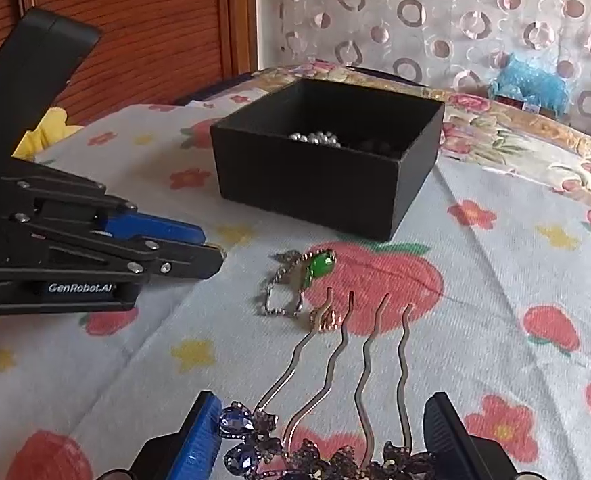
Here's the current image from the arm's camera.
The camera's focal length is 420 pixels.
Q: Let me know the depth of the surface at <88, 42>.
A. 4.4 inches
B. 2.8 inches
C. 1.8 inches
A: A
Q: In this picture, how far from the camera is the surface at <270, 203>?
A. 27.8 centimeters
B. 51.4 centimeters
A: A
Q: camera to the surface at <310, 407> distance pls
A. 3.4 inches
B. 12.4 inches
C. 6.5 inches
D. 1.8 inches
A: C
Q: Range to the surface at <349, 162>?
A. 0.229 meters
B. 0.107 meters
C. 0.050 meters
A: A
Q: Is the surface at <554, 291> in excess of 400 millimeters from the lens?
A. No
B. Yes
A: A
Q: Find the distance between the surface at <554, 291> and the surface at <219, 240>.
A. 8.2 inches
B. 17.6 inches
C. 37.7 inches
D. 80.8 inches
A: A
